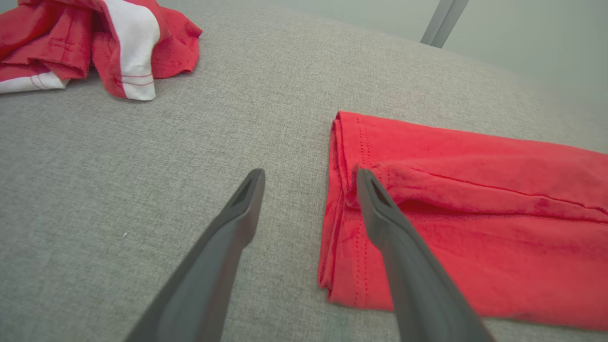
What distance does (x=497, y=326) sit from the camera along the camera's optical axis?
0.395 ft

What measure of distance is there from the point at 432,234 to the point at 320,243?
66 mm

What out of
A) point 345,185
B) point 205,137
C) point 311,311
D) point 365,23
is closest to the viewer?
point 311,311

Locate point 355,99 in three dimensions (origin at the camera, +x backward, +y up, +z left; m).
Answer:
(-0.210, 0.059, -0.047)

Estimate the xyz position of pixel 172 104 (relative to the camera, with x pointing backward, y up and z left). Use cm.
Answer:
(-17.5, 4.6, 10.1)

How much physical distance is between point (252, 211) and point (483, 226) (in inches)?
5.52

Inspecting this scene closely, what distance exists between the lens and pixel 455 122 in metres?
0.213

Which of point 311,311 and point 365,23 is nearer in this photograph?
point 311,311

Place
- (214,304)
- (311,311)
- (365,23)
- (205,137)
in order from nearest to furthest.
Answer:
(214,304) < (311,311) < (205,137) < (365,23)

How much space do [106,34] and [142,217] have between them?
0.151 metres

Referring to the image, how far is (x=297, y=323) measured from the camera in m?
0.111

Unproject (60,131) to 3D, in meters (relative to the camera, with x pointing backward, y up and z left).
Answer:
(-0.148, 0.022, 0.164)

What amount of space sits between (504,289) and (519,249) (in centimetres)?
3.5

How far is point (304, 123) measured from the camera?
0.182 metres

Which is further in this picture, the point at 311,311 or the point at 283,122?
the point at 283,122

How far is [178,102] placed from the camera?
0.177 m

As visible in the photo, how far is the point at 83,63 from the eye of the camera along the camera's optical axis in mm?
165

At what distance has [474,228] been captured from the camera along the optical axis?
0.447 feet

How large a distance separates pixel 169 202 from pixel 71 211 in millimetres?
52

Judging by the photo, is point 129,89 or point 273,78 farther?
point 273,78

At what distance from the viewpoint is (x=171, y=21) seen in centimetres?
21.8

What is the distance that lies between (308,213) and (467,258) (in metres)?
0.096

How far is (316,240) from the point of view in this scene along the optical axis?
13.3cm
